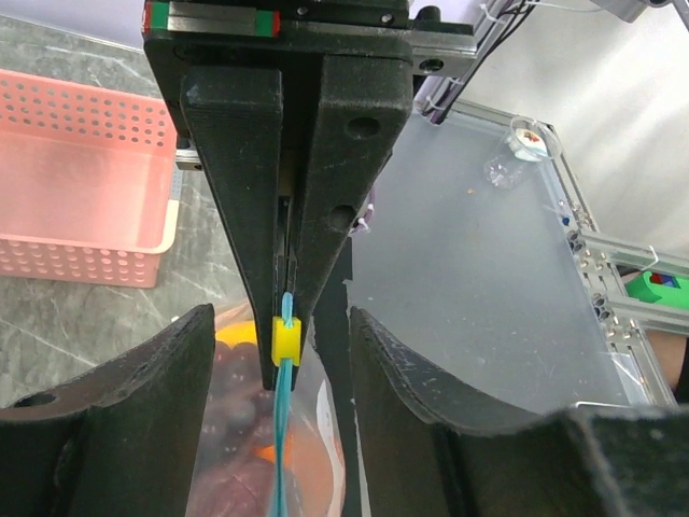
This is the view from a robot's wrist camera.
Q1. Is the camera more than 30 cm away from the slider near x=284, y=341?
A1. No.

Q2. Would you say pixel x=535, y=302 sits under 100 cm away from the camera?
A2. Yes.

Q3. Is pixel x=170, y=460 more than 20 cm from where the picture was taken?
A3. No.

Q4. Which one is closer up, pixel x=252, y=53 or pixel x=297, y=242?
A4. Pixel x=252, y=53.

Q5. Camera distance of pixel x=368, y=94? In centimeters, please. No need to be exact.
A5. 10 cm.

